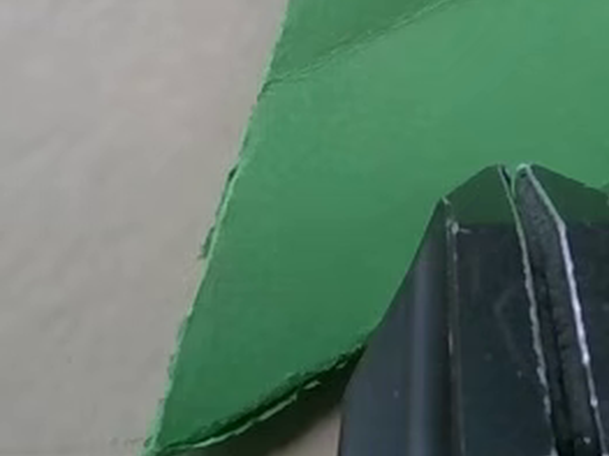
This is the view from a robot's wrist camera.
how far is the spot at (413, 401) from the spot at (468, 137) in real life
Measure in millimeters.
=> 51 mm
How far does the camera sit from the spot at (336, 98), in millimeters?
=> 111 mm
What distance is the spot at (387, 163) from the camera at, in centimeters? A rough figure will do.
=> 11 cm
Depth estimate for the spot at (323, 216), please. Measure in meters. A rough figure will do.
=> 0.10 m
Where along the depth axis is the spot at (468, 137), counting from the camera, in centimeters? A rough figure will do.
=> 11 cm
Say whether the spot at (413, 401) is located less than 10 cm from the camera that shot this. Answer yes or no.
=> Yes
